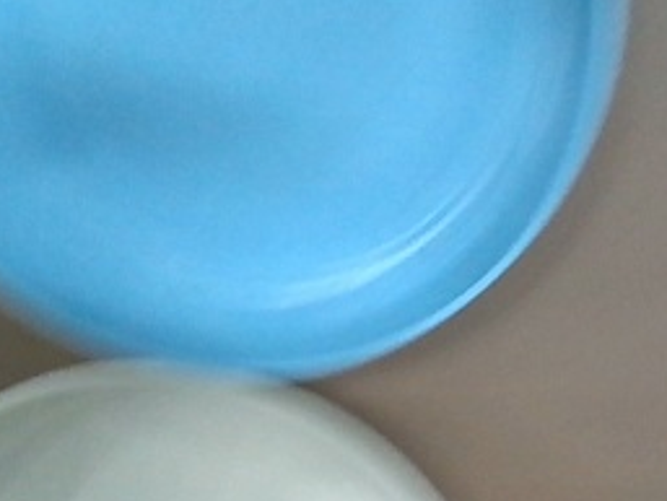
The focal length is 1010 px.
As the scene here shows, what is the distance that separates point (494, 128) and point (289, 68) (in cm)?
6.0

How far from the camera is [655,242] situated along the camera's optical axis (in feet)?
0.925

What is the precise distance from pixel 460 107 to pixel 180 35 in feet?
0.268

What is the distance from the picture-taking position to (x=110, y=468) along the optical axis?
1.080 ft

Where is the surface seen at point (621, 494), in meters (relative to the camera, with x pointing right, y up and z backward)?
(0.090, -0.076, -0.301)

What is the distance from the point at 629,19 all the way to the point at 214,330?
0.484 feet

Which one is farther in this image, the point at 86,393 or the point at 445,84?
the point at 86,393

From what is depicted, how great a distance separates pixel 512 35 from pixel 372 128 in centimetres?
4.7

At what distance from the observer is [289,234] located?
0.981ft

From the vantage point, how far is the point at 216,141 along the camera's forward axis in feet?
0.992

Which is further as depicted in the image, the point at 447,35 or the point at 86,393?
the point at 86,393

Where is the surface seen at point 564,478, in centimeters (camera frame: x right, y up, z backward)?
(7.2, -7.1, -30.3)

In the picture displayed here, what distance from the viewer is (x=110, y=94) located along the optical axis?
1.005 ft

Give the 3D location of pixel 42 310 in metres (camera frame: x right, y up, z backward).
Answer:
(-0.086, -0.019, -0.316)

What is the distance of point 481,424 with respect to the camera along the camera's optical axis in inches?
11.97

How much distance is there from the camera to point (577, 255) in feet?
0.943

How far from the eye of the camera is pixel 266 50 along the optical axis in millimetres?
294

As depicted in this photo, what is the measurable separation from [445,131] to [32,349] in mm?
147

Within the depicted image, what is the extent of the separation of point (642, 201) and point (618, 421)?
6.8cm

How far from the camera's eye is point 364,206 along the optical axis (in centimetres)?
29.3
